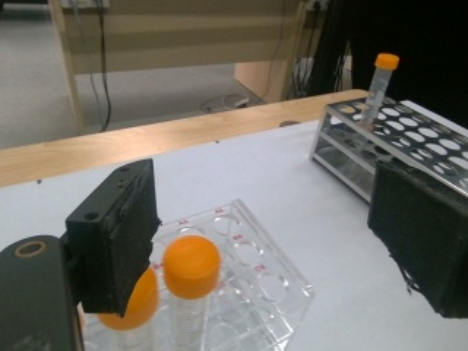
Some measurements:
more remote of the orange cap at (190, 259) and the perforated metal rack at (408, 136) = perforated metal rack
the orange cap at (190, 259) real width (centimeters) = 1.9
